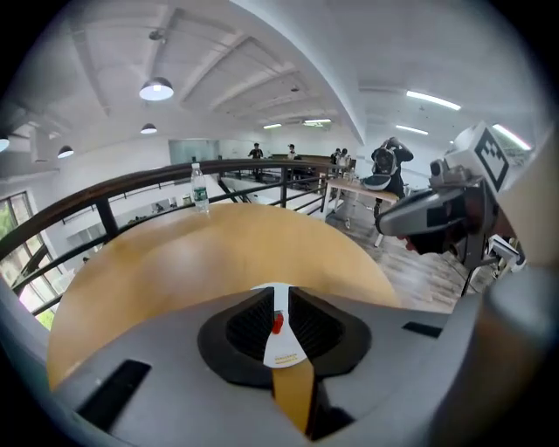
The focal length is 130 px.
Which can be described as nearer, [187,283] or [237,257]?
[187,283]

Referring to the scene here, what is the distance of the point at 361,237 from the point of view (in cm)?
195.0

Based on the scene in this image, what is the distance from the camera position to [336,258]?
35.0cm

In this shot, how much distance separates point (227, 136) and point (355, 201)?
642.9 centimetres

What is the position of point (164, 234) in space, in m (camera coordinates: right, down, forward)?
(-0.432, 0.045, 0.401)

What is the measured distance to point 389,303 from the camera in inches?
8.39

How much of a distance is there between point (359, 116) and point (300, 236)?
480.8cm

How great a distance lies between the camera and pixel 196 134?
15.288 feet

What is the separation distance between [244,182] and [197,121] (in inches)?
145.07

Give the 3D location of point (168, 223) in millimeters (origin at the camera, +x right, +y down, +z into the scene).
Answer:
(-482, 6, 470)

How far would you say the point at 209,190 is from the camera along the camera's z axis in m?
4.198

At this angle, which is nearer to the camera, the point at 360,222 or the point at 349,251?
the point at 349,251

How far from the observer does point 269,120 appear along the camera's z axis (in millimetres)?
5330

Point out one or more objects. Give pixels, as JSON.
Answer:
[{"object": "water bottle", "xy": [200, 189]}]

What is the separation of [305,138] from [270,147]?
1.721 m

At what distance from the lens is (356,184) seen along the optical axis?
5.761ft

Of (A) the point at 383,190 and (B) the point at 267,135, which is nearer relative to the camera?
(A) the point at 383,190

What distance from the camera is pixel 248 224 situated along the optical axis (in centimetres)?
50.3
